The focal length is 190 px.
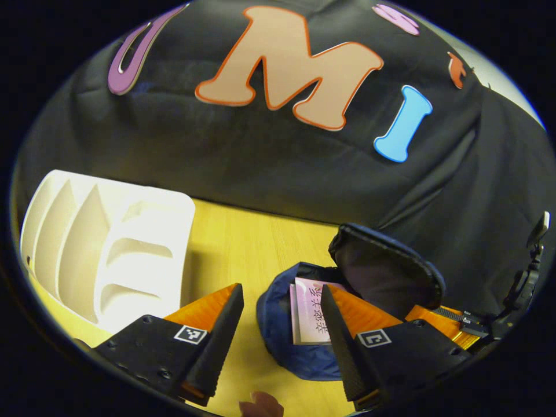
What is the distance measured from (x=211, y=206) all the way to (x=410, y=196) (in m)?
0.72

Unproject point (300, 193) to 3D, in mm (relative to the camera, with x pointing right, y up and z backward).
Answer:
(63, 50, -523)

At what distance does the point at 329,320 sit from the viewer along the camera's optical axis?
0.332 feet

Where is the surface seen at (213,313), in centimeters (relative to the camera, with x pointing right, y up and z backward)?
(-4.0, -7.1, -9.1)

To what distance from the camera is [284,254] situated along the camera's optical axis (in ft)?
1.59

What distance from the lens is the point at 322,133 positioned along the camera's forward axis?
39.3cm

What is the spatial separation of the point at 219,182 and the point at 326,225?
0.41 m

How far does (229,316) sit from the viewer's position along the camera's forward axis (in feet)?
0.31

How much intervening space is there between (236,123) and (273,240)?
0.36m

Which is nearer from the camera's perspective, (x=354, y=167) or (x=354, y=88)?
(x=354, y=88)

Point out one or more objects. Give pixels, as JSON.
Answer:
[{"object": "white bookshelf", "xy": [107, 254]}, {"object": "pink book", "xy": [311, 310]}]

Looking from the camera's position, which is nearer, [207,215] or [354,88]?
[354,88]

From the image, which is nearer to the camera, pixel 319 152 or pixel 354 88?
pixel 354 88

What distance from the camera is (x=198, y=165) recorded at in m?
0.41

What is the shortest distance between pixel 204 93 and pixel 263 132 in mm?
164

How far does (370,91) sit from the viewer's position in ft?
1.04

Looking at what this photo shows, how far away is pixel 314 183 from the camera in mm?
505

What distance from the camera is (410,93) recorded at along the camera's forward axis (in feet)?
1.04
